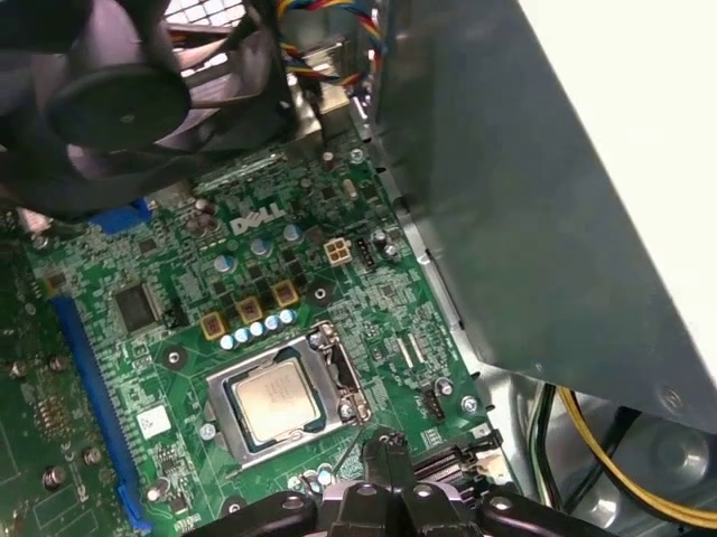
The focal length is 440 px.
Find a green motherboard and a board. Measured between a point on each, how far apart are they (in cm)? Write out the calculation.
Green motherboard: at (258, 327), depth ≈ 20.4 cm
Board: at (185, 269), depth ≈ 21.4 cm
Gap across the image ≈ 4.6 cm
Depth gap = 21.4 − 20.4 = 1.0 cm
Straight-line distance = √(gap across the image² + depth gap²) = √(4.6² + 1.0²) = 4.7 cm
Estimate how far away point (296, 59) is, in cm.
17.9
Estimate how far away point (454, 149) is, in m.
0.138
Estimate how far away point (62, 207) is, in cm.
14.9
